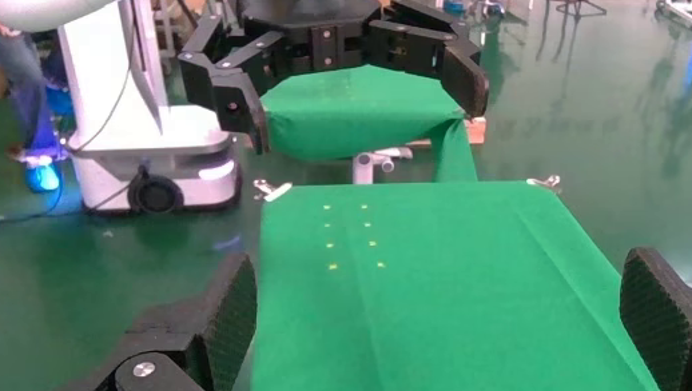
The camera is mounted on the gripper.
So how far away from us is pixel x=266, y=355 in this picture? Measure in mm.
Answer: Approx. 728 mm
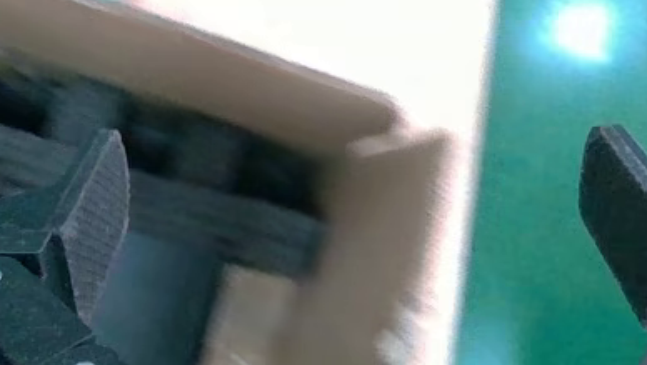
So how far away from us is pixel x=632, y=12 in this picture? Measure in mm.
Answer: Approx. 521 mm
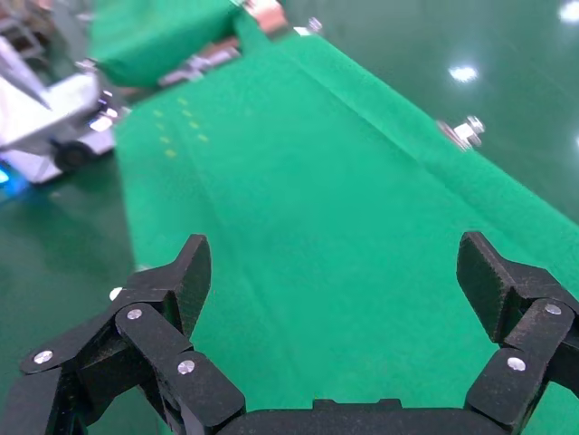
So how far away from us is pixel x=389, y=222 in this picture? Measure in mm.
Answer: Approx. 544 mm
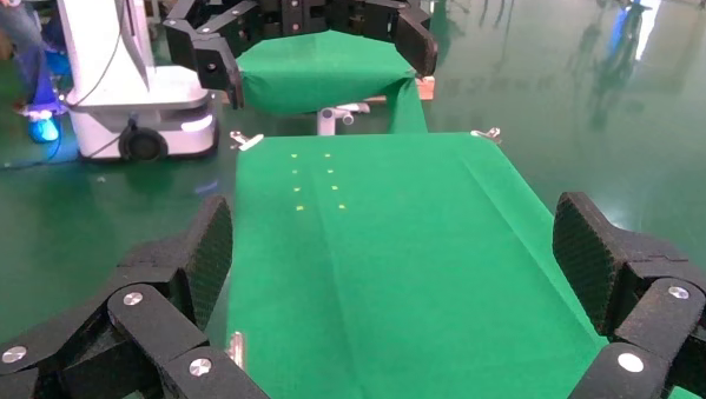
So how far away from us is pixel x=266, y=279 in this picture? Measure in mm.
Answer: Approx. 748 mm
